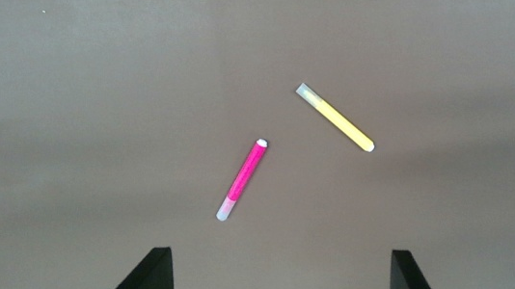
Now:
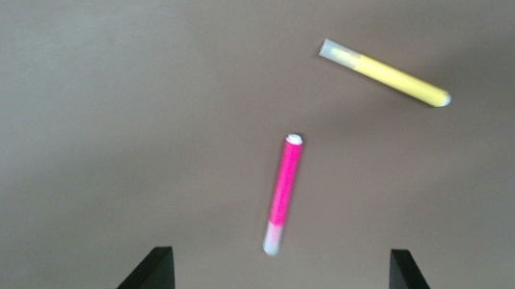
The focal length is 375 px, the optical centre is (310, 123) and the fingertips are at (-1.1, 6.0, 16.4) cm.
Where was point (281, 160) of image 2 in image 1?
[248, 154]
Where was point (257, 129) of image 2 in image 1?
[239, 128]
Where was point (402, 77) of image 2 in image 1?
[346, 123]
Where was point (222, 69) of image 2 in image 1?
[228, 82]
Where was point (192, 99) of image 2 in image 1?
[201, 96]
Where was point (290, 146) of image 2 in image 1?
[258, 147]
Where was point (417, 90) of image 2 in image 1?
[354, 135]
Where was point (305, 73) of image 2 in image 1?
[282, 101]
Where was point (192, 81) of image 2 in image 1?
[205, 83]
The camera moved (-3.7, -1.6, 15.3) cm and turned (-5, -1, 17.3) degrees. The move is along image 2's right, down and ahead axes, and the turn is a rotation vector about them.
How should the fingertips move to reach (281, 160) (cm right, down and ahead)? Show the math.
Same point in image 1: (248, 154)
Lens distortion: small
Corrected for the turn = (248, 154) rotated by (5, 1, -17.3) degrees = (262, 138)
Parallax in y = 138 - 160 = -22 px
Pixels from centre = 138 - 123 = 15 px
Depth = (focal length * move down - pixels from centre * move ahead) / parallax = (375 * (-1.6) - 15 * 15.3) / (-22) = (-600 - 229.5) / (-22) = -829.5 / (-22) = 37.7 cm
Right of the camera = (x - centre x) * depth / focal length = (281 - 310) * 37.7 / 375 = -2.9 cm
Down from the camera = (y - centre y) * depth / focal length = (160 - 123) * 37.7 / 375 = 3.7 cm
Offset = (right, down, depth) - fingertips = (-2.9, 3.7, 37.7) - (-1.1, 6.0, 16.4) = (-1.8, -2.3, 21.3) cm
Is that point where the fingertips would close? no
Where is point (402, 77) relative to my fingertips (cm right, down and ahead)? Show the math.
Same point in image 1: (346, 123)
Lens distortion: small
Corrected for the turn = (346, 123) rotated by (5, 1, -17.3) degrees = (346, 79)
Parallax in x = 346 - 402 = -56 px
Pixels from centre = 346 - 310 = 36 px
Depth = (focal length * move right - pixels from centre * move ahead) / parallax = (375 * (-3.7) - 36 * 15.3) / (-56) = (-1387.5 - 550.8) / (-56) = -1938.3 / (-56) = 34.6 cm
Right of the camera = (x - centre x) * depth / focal length = (402 - 310) * 34.6 / 375 = 8.5 cm
Down from the camera = (y - centre y) * depth / focal length = (77 - 123) * 34.6 / 375 = -4.2 cm
Offset = (right, down, depth) - fingertips = (8.5, -4.2, 34.6) - (-1.1, 6.0, 16.4) = (9.6, -10.2, 18.2) cm
Is that point where the fingertips would close? no
